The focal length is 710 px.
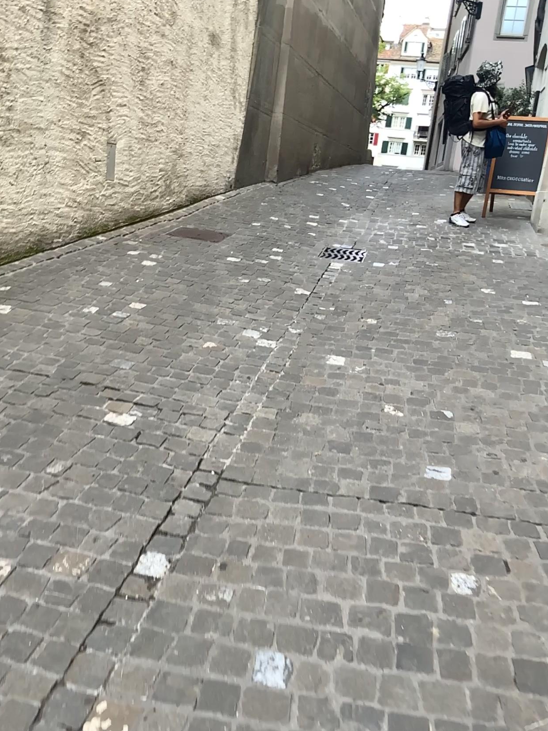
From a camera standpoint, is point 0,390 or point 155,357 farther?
point 155,357

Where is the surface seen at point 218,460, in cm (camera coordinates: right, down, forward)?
(-21, 36, 268)

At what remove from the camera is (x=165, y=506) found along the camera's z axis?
7.74ft

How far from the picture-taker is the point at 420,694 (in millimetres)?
1694

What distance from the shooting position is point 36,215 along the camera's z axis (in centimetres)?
480

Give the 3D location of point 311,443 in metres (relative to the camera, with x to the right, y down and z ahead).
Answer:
(0.15, 0.31, 2.86)

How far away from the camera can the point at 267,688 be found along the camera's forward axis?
168cm

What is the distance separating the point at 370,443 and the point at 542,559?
2.80 feet

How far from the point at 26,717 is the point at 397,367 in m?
2.54

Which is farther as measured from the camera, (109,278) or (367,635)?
(109,278)

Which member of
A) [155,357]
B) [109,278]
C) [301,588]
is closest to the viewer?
[301,588]

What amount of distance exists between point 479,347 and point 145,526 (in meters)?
2.45

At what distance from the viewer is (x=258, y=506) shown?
2.41m

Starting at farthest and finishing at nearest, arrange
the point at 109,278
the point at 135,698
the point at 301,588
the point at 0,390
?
the point at 109,278
the point at 0,390
the point at 301,588
the point at 135,698

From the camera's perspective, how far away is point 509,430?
307cm

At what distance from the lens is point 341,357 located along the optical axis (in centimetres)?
375

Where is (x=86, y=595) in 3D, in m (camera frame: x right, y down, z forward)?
(-0.51, 0.62, 1.92)

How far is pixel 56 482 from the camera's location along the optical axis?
7.84ft

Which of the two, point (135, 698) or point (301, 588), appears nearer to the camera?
point (135, 698)

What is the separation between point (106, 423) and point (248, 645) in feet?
4.18

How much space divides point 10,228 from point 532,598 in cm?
384

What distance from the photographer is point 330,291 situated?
16.0ft

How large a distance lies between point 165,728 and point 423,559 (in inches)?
37.2
